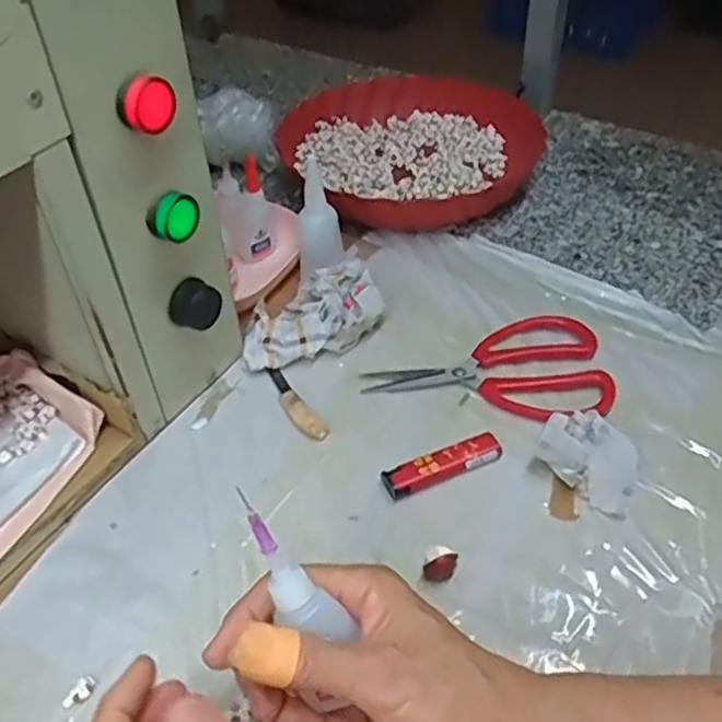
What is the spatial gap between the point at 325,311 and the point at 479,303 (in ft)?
0.41

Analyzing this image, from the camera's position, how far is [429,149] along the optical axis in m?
0.76

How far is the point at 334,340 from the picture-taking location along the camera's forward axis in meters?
0.54

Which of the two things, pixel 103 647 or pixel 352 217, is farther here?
pixel 352 217

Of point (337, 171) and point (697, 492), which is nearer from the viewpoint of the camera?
point (697, 492)

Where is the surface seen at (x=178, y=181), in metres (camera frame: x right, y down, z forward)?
(-0.105, -0.104, 0.428)

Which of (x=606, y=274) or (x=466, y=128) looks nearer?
(x=606, y=274)

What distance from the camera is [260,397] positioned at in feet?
1.70

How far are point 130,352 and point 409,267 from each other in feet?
0.86

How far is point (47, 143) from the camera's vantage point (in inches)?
13.64

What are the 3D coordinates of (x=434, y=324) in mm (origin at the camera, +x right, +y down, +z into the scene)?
(57, -28, 570)

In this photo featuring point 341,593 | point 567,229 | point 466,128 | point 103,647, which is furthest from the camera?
point 466,128

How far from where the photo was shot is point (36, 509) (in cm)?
43.9

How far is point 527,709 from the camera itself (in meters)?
0.29

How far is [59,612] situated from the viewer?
0.41 m

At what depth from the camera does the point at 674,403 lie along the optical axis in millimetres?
505

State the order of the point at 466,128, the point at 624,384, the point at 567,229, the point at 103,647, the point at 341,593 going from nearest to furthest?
the point at 341,593 < the point at 103,647 < the point at 624,384 < the point at 567,229 < the point at 466,128

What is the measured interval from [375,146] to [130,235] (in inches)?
16.76

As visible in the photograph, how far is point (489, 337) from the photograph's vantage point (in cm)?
54.7

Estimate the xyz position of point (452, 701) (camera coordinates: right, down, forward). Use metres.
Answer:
(0.034, 0.129, 0.281)

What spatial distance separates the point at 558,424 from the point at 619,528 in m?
0.07

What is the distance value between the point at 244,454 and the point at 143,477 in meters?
0.06

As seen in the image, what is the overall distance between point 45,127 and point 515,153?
50.4cm
